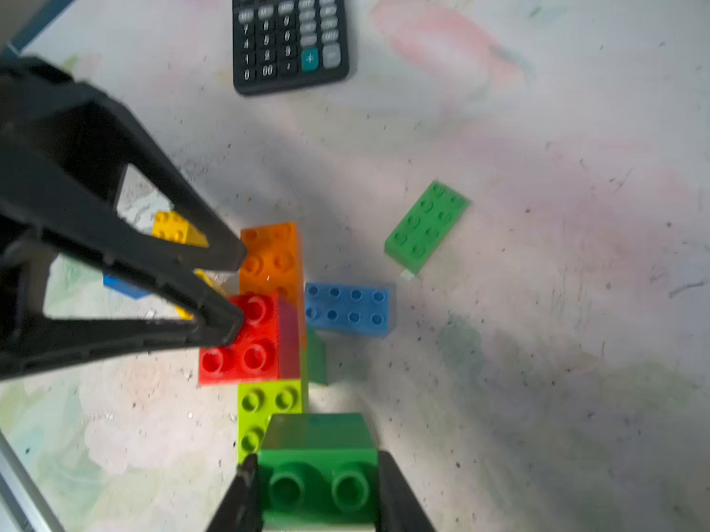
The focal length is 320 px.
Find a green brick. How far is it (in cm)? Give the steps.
Pixel: (435, 213)
Edge pixels: (397, 262), (452, 190)
Apparent size = √((452 − 397)² + (262 − 190)²) = 91 px
Physical size ≈ 6.9 cm
Distance = focal length × physical size ÷ apparent size = 320 × 6.9 ÷ 91 = 24.3 cm
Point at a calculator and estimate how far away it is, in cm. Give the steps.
Pixel: (287, 17)
Edge pixels: (233, 39), (346, 36)
Apparent size = √((346 − 233)² + (39 − 36)²) = 113 px
Physical size ≈ 12.3 cm
Distance = focal length × physical size ÷ apparent size = 320 × 12.3 ÷ 113 = 34.8 cm
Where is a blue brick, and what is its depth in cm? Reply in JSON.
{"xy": [342, 308], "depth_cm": 24.3}
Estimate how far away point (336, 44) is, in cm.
32.8
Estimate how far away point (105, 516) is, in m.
0.244
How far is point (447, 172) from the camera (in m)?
0.287
